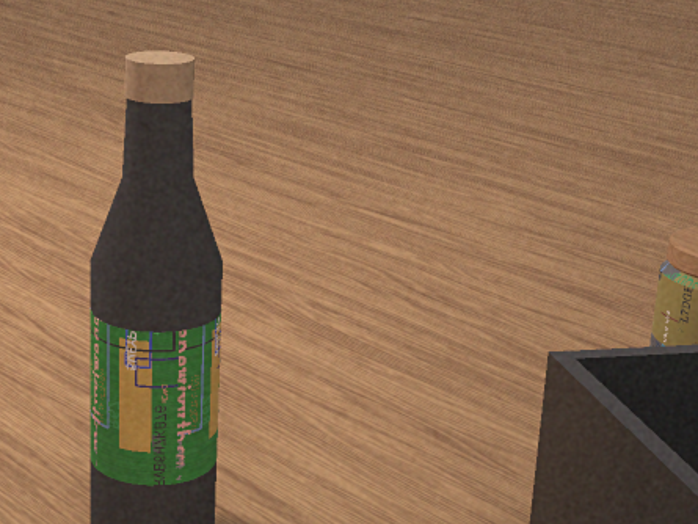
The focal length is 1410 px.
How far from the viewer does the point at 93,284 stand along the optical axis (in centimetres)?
62.5

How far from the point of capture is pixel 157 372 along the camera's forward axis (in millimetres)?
622

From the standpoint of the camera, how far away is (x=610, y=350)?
615mm

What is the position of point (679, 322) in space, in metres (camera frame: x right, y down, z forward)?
(0.190, 0.035, 0.833)

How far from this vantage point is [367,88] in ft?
5.503

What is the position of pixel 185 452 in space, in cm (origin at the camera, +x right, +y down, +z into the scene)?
(-7.4, 8.7, 64.0)

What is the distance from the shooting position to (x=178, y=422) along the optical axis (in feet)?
2.076

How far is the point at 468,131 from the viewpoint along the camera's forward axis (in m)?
1.499

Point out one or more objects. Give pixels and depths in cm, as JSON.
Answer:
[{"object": "bottle", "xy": [156, 331], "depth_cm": 61.5}]

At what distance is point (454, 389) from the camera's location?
86.2 centimetres

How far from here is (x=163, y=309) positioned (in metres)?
0.613
